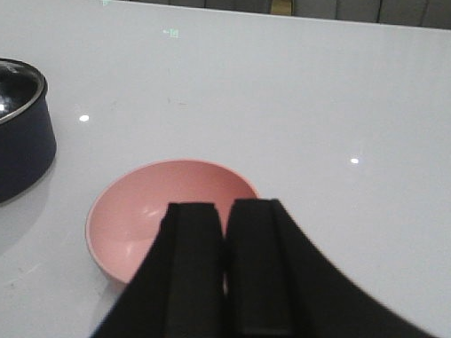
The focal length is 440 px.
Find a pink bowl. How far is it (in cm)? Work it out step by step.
Location: (126, 214)
Edges: (89, 248), (231, 170)
Size in pixels = √((231 − 89)² + (248 − 170)²) = 162 px
Real size ≈ 13.4 cm
Depth = focal length × real size / size in pixels = 440 × 13.4 / 162 = 36.4 cm
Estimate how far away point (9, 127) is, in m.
0.390
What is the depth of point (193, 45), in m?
0.759
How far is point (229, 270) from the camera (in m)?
0.092
